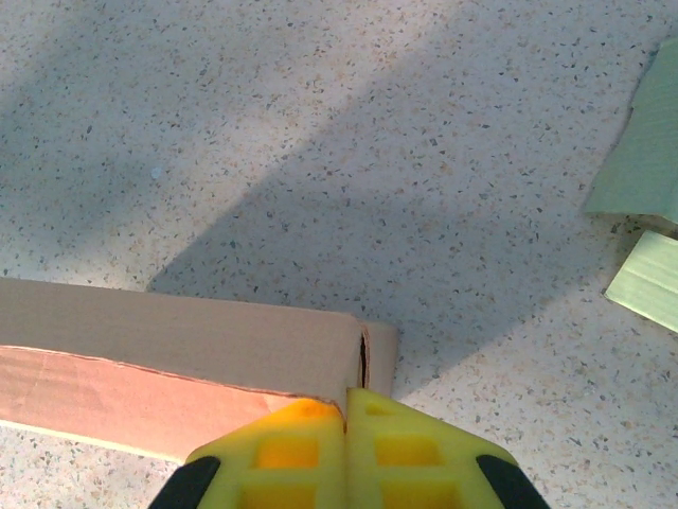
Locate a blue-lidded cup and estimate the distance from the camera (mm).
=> I can't answer that: there isn't a blue-lidded cup in the photo.
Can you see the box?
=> Yep.
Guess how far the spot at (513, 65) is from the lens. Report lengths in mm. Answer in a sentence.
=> The spot at (513, 65) appears at a camera distance of 224 millimetres.
